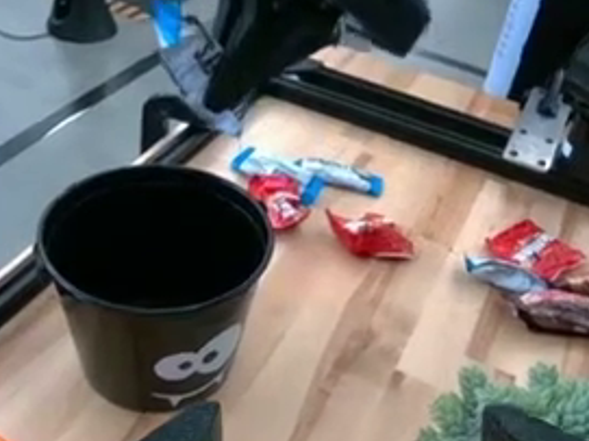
Width-wise, the black bucket at (153, 285) comes in at 13.9 centimeters.
Seen from the camera, the black bucket at (153, 285) lies at a depth of 54.2 centimeters.
